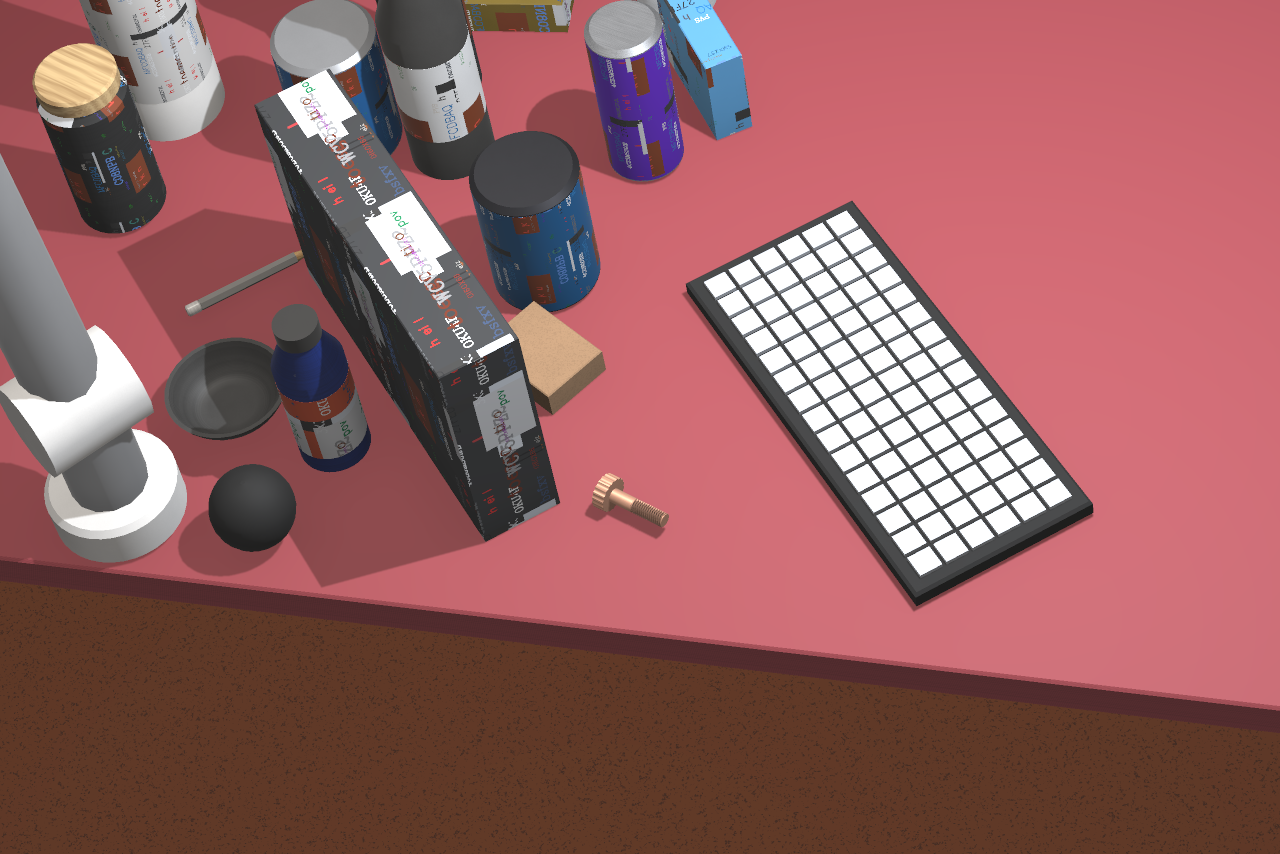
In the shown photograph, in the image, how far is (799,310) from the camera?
2.204 m

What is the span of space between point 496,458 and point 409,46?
314 millimetres

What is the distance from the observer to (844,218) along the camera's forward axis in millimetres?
2246

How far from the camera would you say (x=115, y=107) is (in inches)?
88.67

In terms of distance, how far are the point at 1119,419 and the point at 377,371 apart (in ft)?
1.618

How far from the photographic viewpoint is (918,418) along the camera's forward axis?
2139 millimetres

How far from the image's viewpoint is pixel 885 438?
2.137 meters

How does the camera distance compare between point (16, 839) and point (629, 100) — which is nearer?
point (629, 100)

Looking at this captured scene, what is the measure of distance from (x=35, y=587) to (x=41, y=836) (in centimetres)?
27.1

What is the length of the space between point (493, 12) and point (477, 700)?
79.4 cm

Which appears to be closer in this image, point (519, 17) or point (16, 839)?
point (519, 17)

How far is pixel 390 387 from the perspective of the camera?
2.204 meters

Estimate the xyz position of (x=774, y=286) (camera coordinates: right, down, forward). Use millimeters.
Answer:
(90, -94, 2220)

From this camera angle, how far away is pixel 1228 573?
2.060 metres

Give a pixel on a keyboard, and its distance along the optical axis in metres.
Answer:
[888, 402], 2.150 metres

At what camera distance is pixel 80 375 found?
2.062m

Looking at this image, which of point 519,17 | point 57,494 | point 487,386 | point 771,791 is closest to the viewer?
point 487,386

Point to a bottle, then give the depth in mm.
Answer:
[318,391], 2126 mm

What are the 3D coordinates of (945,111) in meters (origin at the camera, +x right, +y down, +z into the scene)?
(0.213, -0.220, 2.314)
